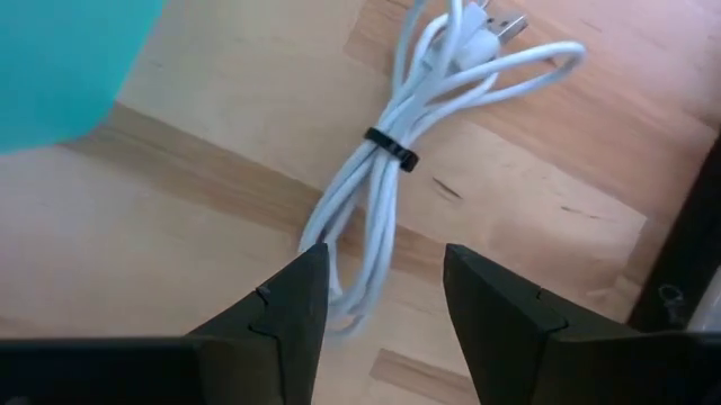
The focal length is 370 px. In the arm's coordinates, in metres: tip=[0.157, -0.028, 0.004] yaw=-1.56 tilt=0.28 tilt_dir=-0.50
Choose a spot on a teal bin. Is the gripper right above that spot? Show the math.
Teal bin: at (88, 62)
Going straight down, the gripper lands at: (386, 254)
Offset right in the picture ≈ -0.087 m
Offset up in the picture ≈ 0.059 m
Picture right, in the arm's axes = (cos(yaw), sin(yaw)) = (cos(-1.56), sin(-1.56)) = (0.011, -1.000)
Picture up, in the arm's axes = (-sin(yaw), cos(yaw)) = (1.000, 0.011)
Move = offset right · picture right + offset up · picture up = -0.087 · (0.011, -1.000) + 0.059 · (1.000, 0.011) = (0.058, 0.088) m
New position = tip + move = (0.157, -0.028) + (0.058, 0.088) = (0.215, 0.060) m
Distance to move = √(0.058² + 0.088²) = 0.105 m
Lined up (within 0.02 m)? 0.105 ≥ 0.02, so no
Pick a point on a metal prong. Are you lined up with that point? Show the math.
Metal prong: at (507, 24)
Going straight down, the gripper lands at: (386, 254)
Offset right in the picture ≈ 0.045 m
Offset up in the picture ≈ 0.078 m
Picture right, in the arm's axes = (cos(yaw), sin(yaw)) = (cos(-1.56), sin(-1.56)) = (0.011, -1.000)
Picture up, in the arm's axes = (-sin(yaw), cos(yaw)) = (1.000, 0.011)
Move = offset right · picture right + offset up · picture up = 0.045 · (0.011, -1.000) + 0.078 · (1.000, 0.011) = (0.078, -0.044) m
New position = tip + move = (0.157, -0.028) + (0.078, -0.044) = (0.235, -0.072) m
Distance to move = √(0.078² + (-0.044)²) = 0.090 m
Lined up (within 0.02 m)? 0.090 ≥ 0.02, so no
